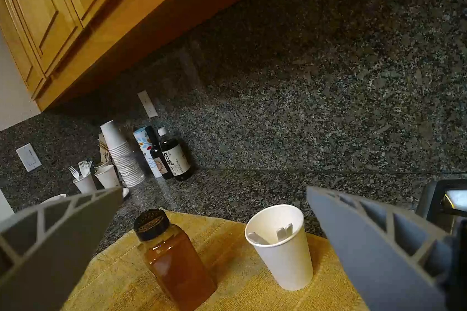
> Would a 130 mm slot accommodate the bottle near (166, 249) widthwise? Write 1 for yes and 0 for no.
1
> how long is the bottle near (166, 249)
180 mm or so.
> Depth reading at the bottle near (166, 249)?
About 399 mm.
